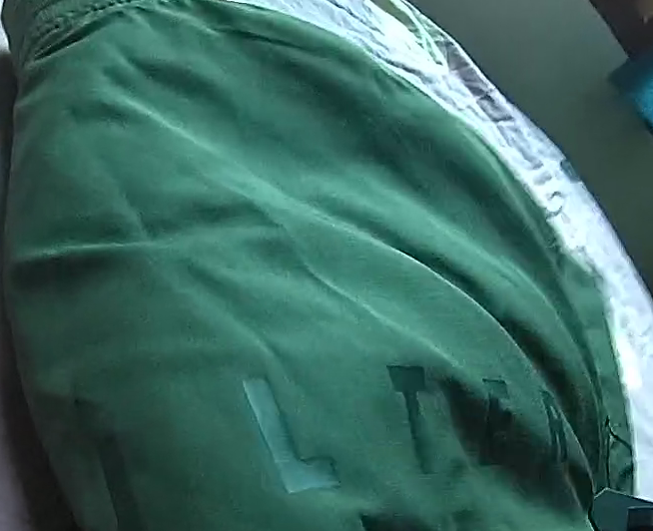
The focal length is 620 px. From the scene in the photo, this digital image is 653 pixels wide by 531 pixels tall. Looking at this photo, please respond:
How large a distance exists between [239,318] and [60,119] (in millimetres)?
70

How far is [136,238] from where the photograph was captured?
0.367 ft

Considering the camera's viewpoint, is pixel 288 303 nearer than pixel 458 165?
Yes

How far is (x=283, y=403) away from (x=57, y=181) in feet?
0.227

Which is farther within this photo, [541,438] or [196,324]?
[541,438]

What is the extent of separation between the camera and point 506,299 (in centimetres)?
15.3

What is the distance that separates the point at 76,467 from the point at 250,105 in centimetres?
10.2

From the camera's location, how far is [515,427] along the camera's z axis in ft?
0.393

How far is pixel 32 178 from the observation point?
0.407ft

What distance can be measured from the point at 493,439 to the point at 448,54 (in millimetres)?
529

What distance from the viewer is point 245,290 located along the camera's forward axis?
0.354 feet

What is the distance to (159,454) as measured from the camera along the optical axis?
0.088 meters

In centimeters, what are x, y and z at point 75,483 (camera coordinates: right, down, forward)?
(-4.2, 3.5, 9.2)

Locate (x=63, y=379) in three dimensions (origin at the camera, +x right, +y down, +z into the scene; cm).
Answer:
(-4.6, 1.8, 9.8)

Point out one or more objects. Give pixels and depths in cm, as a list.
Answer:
- dark green T-shirt (276, 304): 10.8 cm

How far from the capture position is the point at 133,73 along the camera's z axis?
143 millimetres

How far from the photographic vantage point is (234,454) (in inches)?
3.45

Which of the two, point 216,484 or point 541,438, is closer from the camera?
point 216,484
